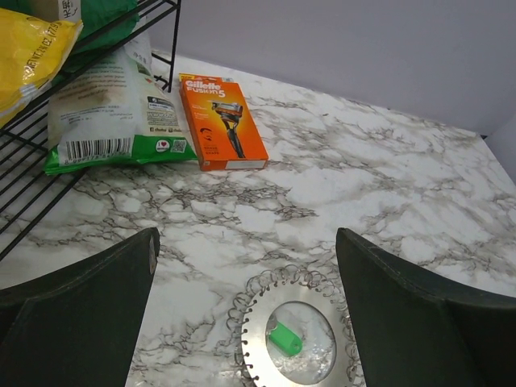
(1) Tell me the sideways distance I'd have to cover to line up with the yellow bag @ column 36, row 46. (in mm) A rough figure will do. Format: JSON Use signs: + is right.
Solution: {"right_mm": -152}
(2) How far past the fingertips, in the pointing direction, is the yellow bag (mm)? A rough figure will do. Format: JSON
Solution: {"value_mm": 143}
